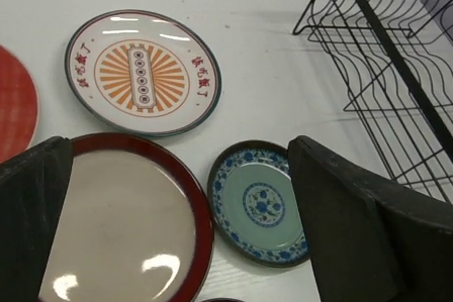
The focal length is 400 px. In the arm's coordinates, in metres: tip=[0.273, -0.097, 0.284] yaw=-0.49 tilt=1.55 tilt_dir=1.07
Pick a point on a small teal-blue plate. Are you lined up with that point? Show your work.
Small teal-blue plate: pixel (251, 198)
Spot straight below the gripper: (103, 291)
Error right in the picture ~ 0.156 m
Error up in the picture ~ 0.109 m
Picture right, in the arm's axes = (cos(yaw), sin(yaw)) = (cos(-0.49), sin(-0.49)) = (0.882, -0.471)
Picture up, in the arm's axes = (-sin(yaw), cos(yaw)) = (0.471, 0.882)
Move = error right * picture right + error up * picture up = 0.156 * (0.882, -0.471) + 0.109 * (0.471, 0.882) = (0.189, 0.023) m
Target = tip + move = (0.273, -0.097) + (0.189, 0.023) = (0.462, -0.074) m
Distance to move = sqrt(0.189**2 + 0.023**2) = 0.190 m
Lined up (within 0.02 m)? 0.190 >= 0.02, so no
